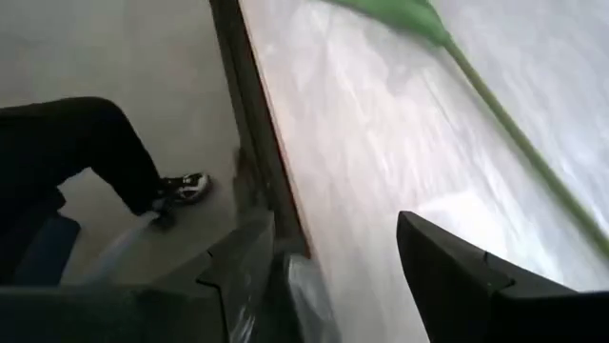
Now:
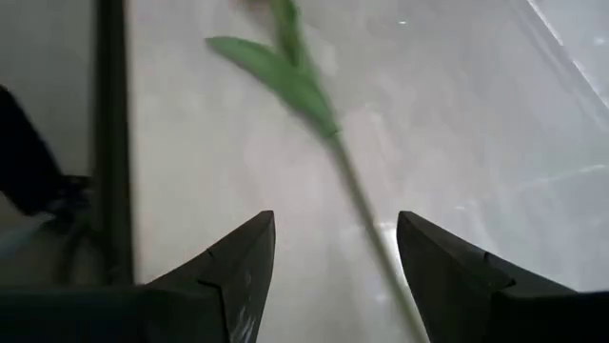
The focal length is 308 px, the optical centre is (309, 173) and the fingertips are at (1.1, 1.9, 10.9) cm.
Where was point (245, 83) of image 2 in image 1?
[348, 19]
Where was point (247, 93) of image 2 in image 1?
[352, 27]
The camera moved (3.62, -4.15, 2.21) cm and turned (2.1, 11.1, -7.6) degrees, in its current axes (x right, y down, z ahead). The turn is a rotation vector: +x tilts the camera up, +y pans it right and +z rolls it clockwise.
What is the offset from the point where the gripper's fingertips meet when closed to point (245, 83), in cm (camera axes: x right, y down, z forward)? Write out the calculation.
Same point in image 1: (348, 19)
Lens distortion: small
Corrected for the turn = (348, 19) rotated by (-2.1, -11.1, 7.6) degrees = (307, 37)
Parallax in x = 307 - 245 = 62 px
Pixels from centre = 307 - 309 = -2 px
Depth = (focal length * move right - pixels from centre * move ahead) / parallax = (308 * 3.62 - (-2) * 2.21) / 62 = (1114.96 - (-4.42)) / 62 = 1119.38 / 62 = 18.1 cm
Right of the camera = (x - centre x) * depth / focal length = (245 - 309) * 18.1 / 308 = -3.8 cm
Down from the camera = (y - centre y) * depth / focal length = (83 - 173) * 18.1 / 308 = -5.3 cm
From the fingertips = (right, down, depth) - fingertips = (-3.8, -5.3, 18.1) - (1.1, 1.9, 10.9) = (-4.9, -7.2, 7.2) cm
Between the fingers? no
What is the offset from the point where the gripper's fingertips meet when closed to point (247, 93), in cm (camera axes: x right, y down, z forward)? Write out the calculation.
Same point in image 1: (352, 27)
Lens distortion: small
Corrected for the turn = (352, 27) rotated by (-2.1, -11.1, 7.6) degrees = (310, 45)
Parallax in x = 310 - 247 = 63 px
Pixels from centre = 310 - 309 = 1 px
Depth = (focal length * move right - pixels from centre * move ahead) / parallax = (308 * 3.62 - 1 * 2.21) / 63 = (1114.96 - 2.21) / 63 = 1112.75 / 63 = 17.7 cm
Right of the camera = (x - centre x) * depth / focal length = (247 - 309) * 17.7 / 308 = -3.6 cm
Down from the camera = (y - centre y) * depth / focal length = (93 - 173) * 17.7 / 308 = -4.6 cm
From the fingertips = (right, down, depth) - fingertips = (-3.6, -4.6, 17.7) - (1.1, 1.9, 10.9) = (-4.7, -6.5, 6.8) cm
Between the fingers? no
